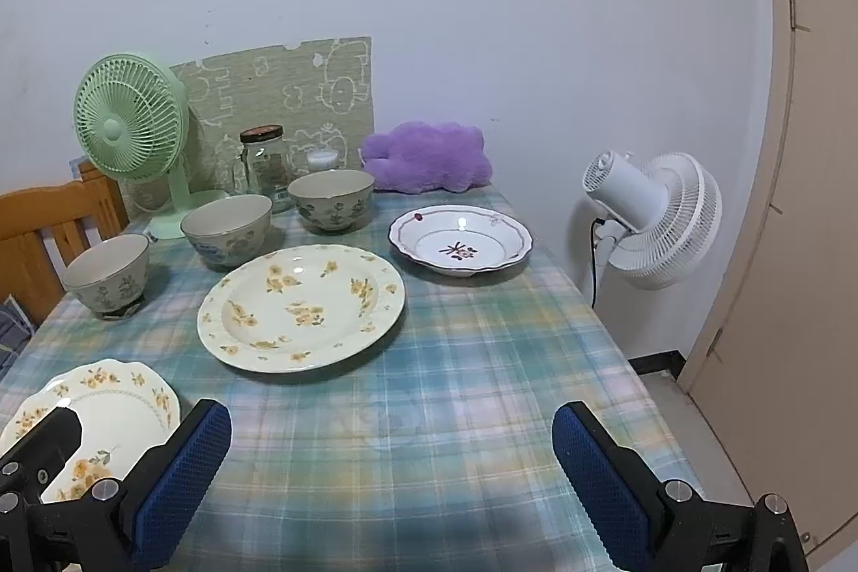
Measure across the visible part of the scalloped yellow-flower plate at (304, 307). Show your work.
Real size ~ 20.4 cm
Edge pixels: (198, 330), (403, 287)
Apparent size = sqrt((403 - 198)**2 + (330 - 287)**2) = 209 px
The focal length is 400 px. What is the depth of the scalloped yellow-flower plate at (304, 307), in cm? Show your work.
Distance from the camera = focal length * real size / apparent size = 400 * 20.4 / 209 = 39.0 cm
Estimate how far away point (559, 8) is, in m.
0.59
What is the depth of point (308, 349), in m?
0.36
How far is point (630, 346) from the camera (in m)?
1.13
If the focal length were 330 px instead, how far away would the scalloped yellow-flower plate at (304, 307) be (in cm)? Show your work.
Distance from the camera = focal length * real size / apparent size = 330 * 20.4 / 209 = 32.2 cm
